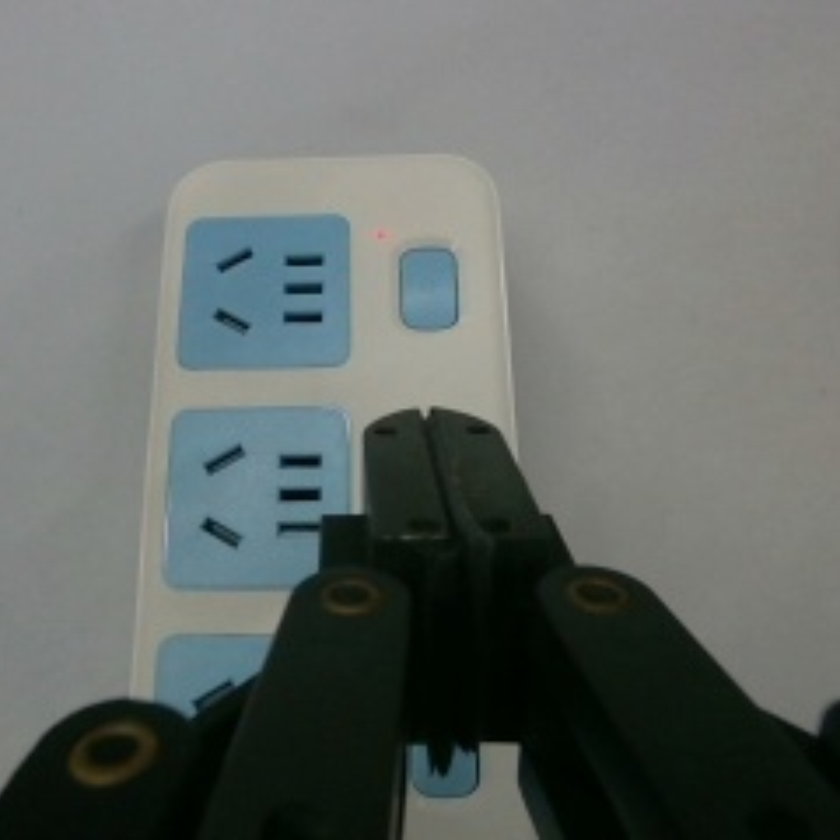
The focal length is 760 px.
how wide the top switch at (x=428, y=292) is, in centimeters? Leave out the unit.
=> 1.1
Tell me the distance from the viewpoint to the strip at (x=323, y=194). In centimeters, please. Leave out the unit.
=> 16.0
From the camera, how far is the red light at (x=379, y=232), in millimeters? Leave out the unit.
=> 157
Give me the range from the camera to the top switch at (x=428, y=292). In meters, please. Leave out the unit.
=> 0.152
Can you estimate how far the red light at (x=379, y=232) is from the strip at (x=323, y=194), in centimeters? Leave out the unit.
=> 1.5
